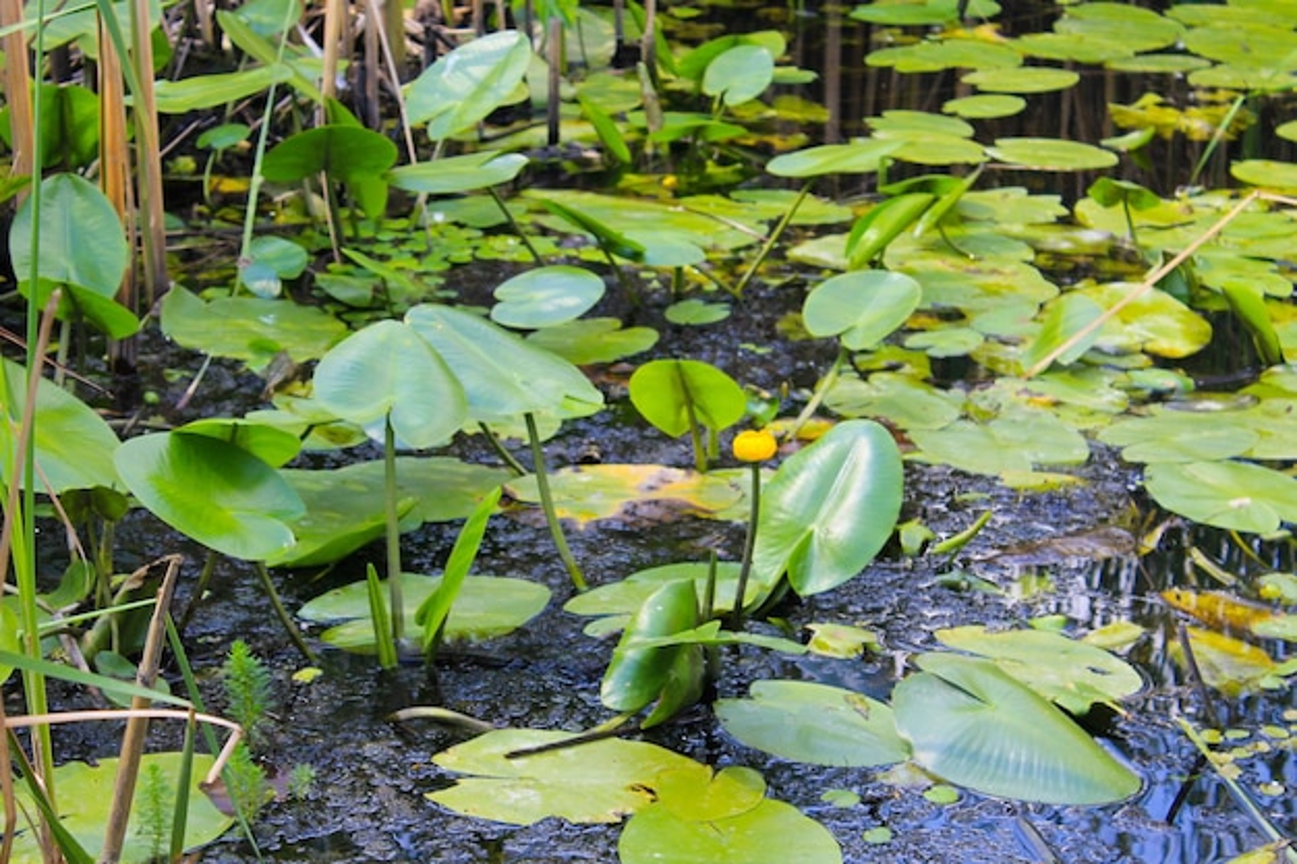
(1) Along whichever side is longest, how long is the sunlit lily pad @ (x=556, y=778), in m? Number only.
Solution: 0.25
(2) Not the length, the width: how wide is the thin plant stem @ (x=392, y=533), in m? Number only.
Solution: 0.01
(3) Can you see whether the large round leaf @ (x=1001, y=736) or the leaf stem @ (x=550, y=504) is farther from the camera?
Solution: leaf stem
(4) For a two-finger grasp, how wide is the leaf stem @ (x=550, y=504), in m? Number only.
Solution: 0.01
